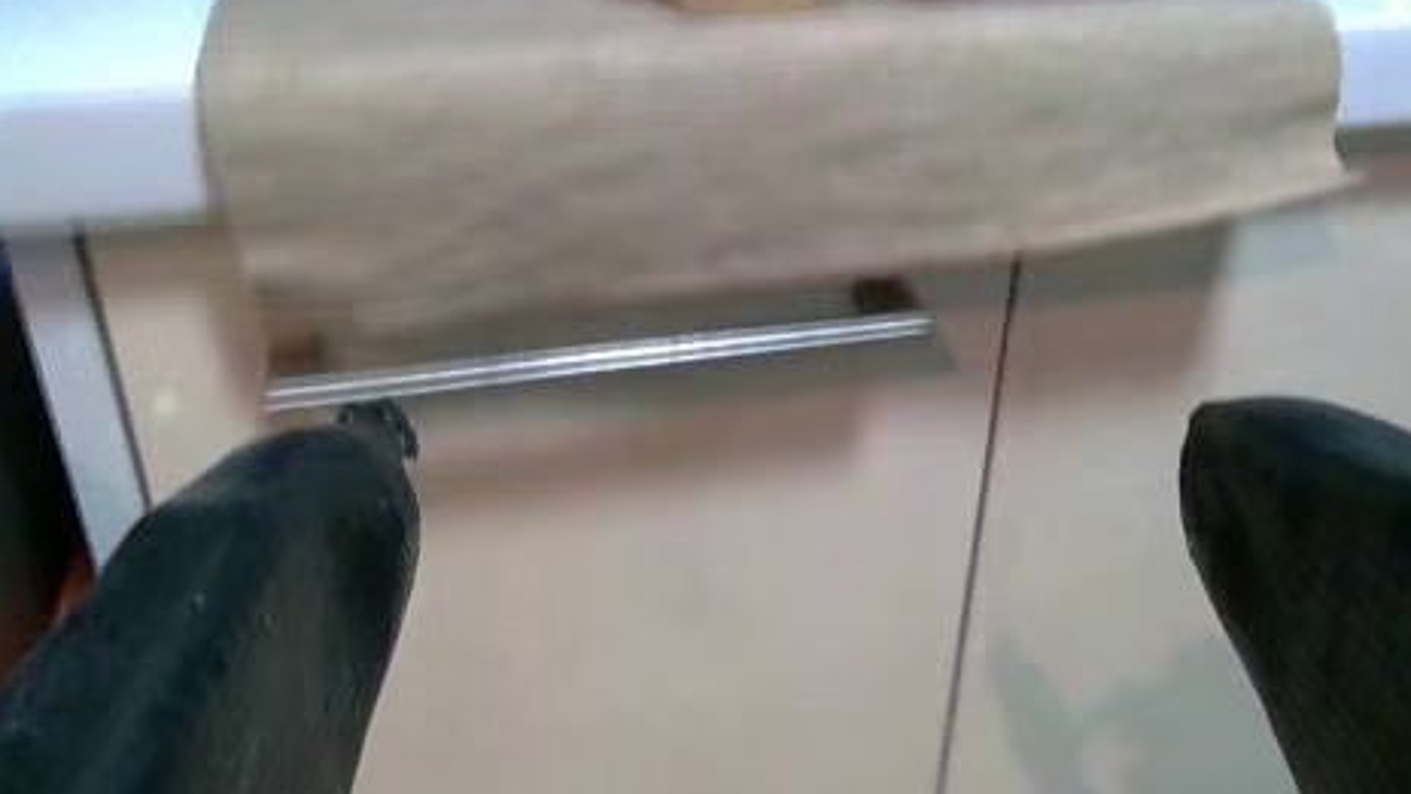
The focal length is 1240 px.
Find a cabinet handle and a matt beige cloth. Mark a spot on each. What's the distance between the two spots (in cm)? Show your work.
Cabinet handle: pixel (886, 308), depth ≈ 40.1 cm
Matt beige cloth: pixel (460, 132), depth ≈ 32.2 cm
Gap in the image plane ≈ 13.0 cm
Depth gap = 40.1 - 32.2 = 7.9 cm
Straight-line distance = √(gap in the image plane² + depth gap²) = √(13.0² + 7.9²) = 15.2 cm
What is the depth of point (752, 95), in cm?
33.6
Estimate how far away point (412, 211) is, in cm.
32.4
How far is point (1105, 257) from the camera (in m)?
0.417
